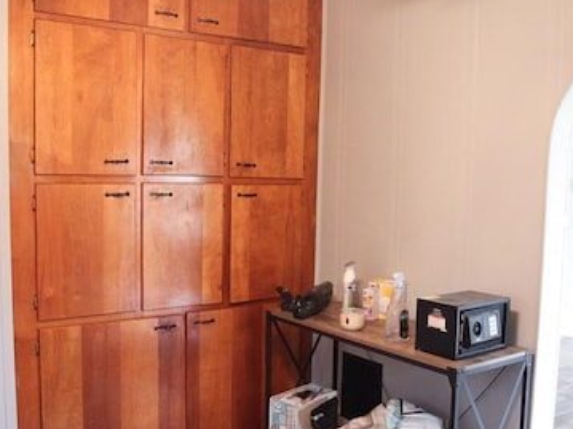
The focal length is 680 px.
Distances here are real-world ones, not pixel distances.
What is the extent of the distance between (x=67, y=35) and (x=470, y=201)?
1.97 meters

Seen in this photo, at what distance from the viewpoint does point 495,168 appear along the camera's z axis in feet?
9.77

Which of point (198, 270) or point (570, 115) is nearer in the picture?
point (570, 115)

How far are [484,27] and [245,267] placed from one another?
1.69 meters

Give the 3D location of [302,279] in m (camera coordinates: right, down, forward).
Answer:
(0.09, 0.38, 3.93)

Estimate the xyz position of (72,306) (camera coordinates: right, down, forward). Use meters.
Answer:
(-1.01, 0.44, 3.22)

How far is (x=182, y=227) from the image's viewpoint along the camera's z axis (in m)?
3.49

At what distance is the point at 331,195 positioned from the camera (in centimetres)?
389

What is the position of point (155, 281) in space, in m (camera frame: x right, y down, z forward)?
(-0.66, 0.34, 3.43)

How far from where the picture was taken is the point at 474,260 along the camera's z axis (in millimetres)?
3067

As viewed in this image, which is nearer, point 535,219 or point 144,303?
point 535,219

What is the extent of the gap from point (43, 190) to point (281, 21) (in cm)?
155

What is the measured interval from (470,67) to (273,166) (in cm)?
119

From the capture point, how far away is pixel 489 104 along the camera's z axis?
3.01m

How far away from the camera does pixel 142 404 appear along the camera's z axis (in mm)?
3433

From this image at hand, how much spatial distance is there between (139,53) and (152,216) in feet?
2.58

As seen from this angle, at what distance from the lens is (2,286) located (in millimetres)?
3060

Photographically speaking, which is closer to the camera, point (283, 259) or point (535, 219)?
point (535, 219)

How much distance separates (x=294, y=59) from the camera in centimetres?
381

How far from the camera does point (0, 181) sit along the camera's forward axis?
3.02 metres

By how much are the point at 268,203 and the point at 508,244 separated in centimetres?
136
